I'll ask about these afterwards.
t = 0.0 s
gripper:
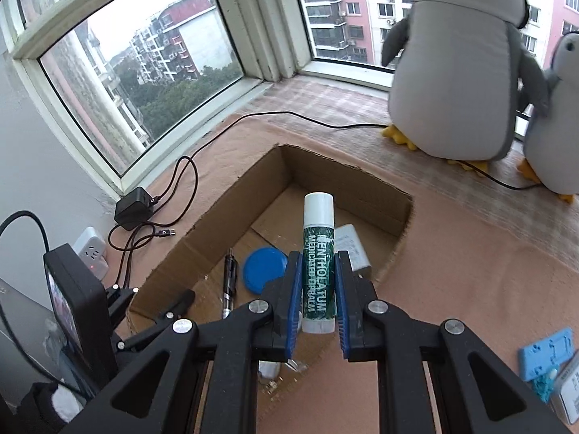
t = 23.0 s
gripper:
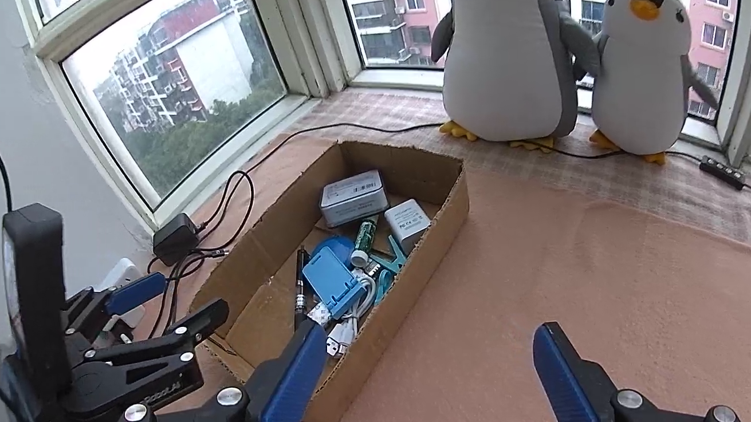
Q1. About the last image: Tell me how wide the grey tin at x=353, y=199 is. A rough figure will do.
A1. The physical width of the grey tin at x=353, y=199 comes out to 7 centimeters.

